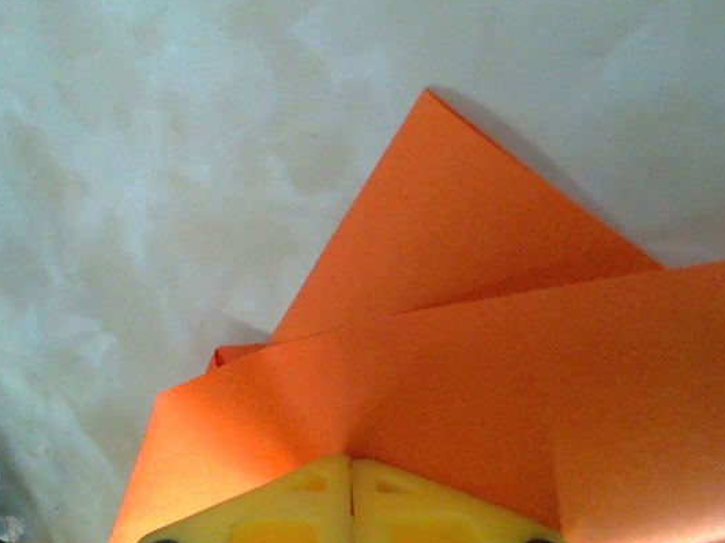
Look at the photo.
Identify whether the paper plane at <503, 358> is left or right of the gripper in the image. Right.
